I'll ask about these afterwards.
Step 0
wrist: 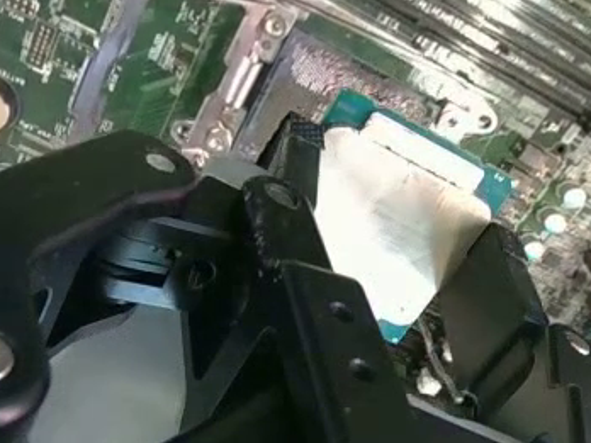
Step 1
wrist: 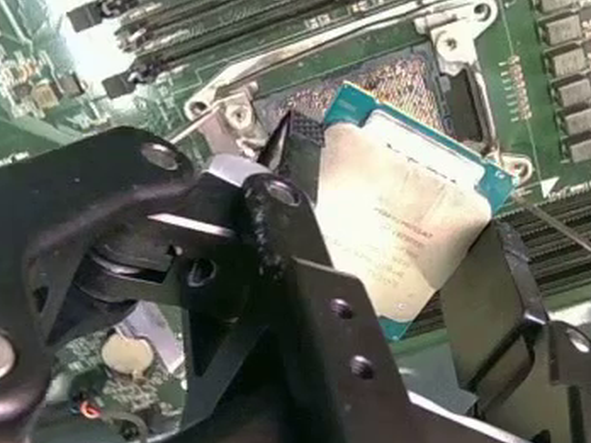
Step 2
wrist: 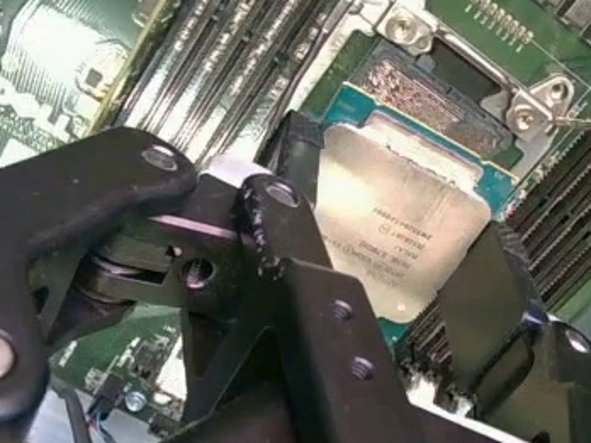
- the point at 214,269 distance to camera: 107 mm.
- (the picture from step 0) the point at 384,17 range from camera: 228 mm.
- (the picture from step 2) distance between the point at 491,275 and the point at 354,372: 72 mm.
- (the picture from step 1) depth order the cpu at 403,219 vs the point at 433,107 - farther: The point at 433,107.
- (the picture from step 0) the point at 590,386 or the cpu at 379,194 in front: The point at 590,386.
